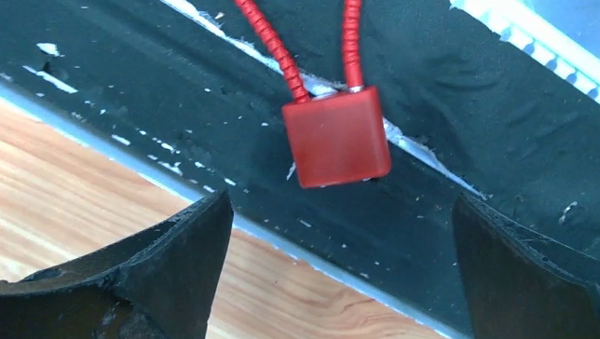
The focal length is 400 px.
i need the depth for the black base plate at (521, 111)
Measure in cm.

14.7cm

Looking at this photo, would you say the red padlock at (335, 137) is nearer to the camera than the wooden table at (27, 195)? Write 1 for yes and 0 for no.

1

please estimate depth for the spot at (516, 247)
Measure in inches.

3.5in

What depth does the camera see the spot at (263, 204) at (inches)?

7.0in

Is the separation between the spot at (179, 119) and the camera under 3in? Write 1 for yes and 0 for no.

0

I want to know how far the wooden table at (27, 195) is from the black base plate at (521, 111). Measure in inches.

8.3in

